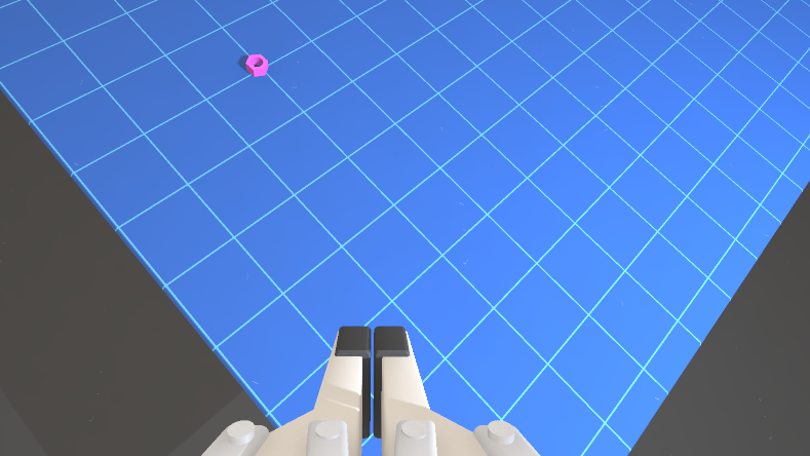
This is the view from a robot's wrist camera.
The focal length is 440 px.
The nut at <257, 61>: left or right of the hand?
Left, no doubt.
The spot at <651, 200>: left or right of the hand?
Right, no doubt.
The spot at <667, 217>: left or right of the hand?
Right, no doubt.
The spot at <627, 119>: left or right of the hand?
Right, no doubt.
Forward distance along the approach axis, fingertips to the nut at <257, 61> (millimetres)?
297 mm in the pointing direction.
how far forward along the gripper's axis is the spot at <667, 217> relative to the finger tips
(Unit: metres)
About 0.278 m along the axis.
